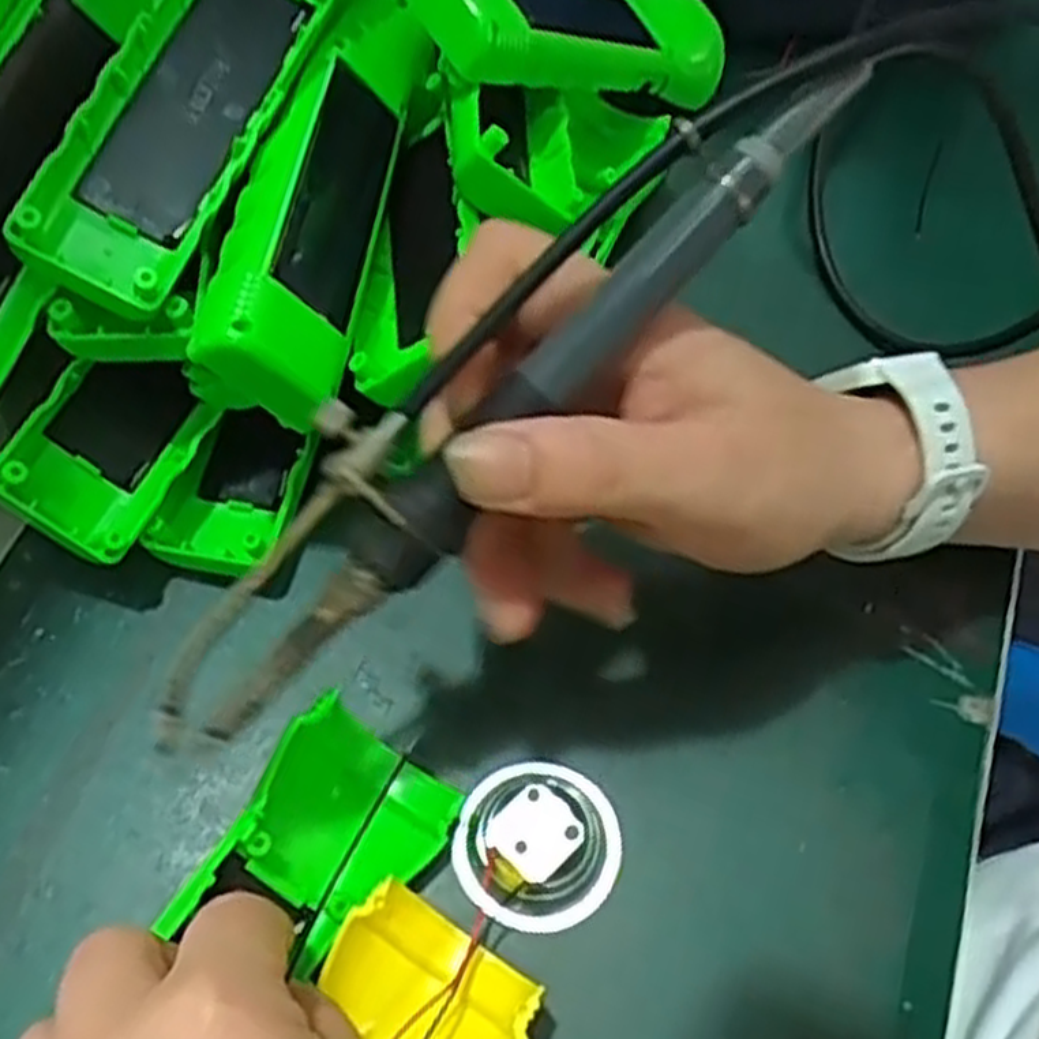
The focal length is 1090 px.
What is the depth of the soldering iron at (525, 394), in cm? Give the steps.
Opposite edges: (803, 62), (203, 748)
True size across the line of sight: about 20.0 cm
Size in the image = sqrt((803 - 203)^2 + (748 - 62)^2) = 911 px
Depth = focal length * true size / size in the image = 1090 * 20.0 / 911 = 23.9 cm
